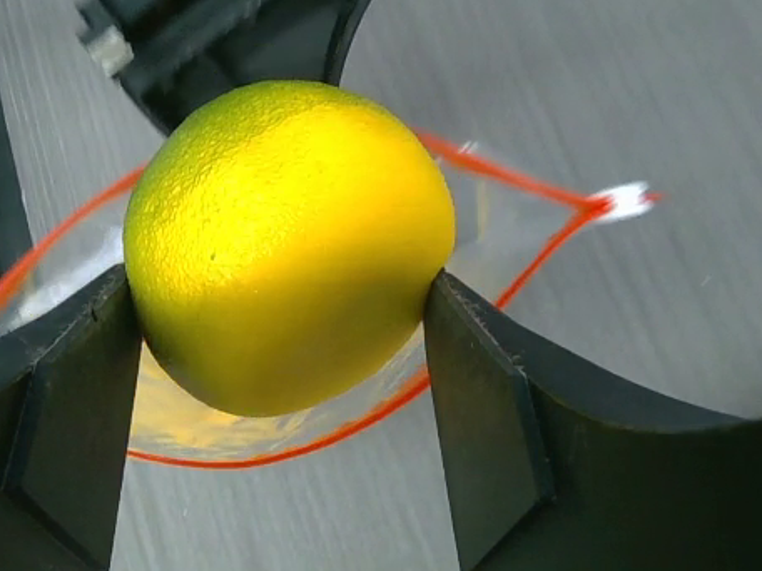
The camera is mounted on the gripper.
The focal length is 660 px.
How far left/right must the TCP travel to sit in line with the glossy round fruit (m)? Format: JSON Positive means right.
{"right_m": 0.001}
